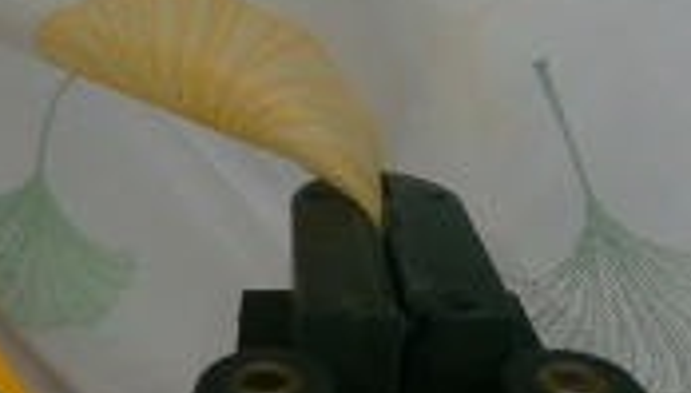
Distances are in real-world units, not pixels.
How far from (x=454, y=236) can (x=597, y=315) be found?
11.0 cm

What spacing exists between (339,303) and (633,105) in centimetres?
14.9

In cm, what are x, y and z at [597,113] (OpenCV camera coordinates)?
(5.9, -2.0, 20.9)

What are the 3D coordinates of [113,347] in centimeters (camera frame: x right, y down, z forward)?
(-5.0, 3.2, 18.3)

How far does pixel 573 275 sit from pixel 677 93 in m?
0.05

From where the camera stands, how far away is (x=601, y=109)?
0.686 ft

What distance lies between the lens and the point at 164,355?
0.599 ft

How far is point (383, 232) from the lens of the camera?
10.1cm

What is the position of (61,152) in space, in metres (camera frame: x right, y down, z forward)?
(-0.066, -0.010, 0.197)

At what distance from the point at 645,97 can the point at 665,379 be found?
0.07 m

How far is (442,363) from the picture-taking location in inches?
3.17

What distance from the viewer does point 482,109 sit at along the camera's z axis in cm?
20.8

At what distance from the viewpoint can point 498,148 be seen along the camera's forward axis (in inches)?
8.06

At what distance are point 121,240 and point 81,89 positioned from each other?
0.04 metres

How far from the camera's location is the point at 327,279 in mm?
87

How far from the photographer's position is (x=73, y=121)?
20.0cm

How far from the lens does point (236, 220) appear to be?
19.2cm
